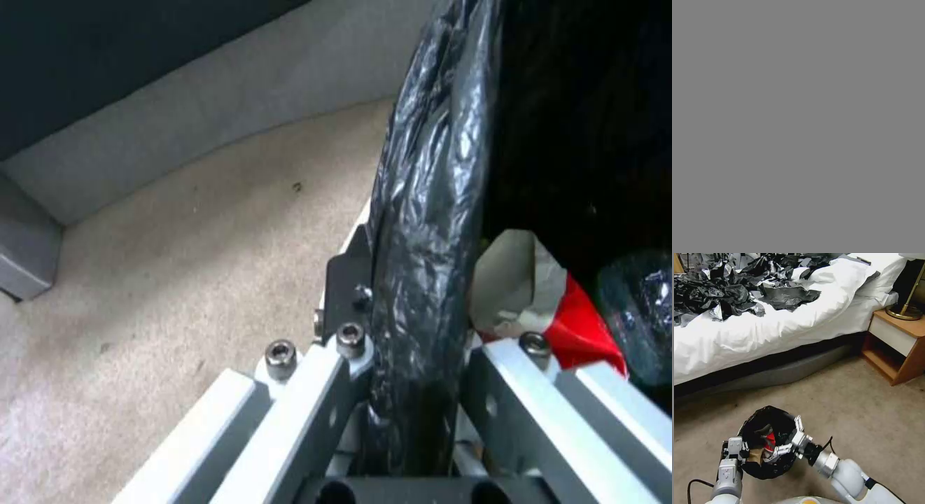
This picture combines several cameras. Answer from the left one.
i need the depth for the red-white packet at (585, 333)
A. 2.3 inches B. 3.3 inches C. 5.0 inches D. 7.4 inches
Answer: D.
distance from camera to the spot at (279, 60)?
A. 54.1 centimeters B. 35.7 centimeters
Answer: A.
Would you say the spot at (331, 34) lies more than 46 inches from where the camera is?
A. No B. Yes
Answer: A.
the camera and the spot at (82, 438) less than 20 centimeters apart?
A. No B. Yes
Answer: A.
